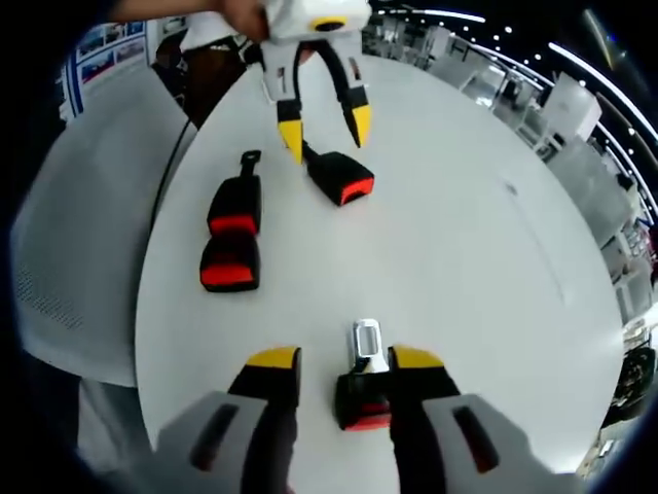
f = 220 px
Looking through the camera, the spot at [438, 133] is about 39.6 cm away.
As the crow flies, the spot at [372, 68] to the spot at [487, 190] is 90.1 cm.
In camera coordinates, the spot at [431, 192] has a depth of 27.2 cm.
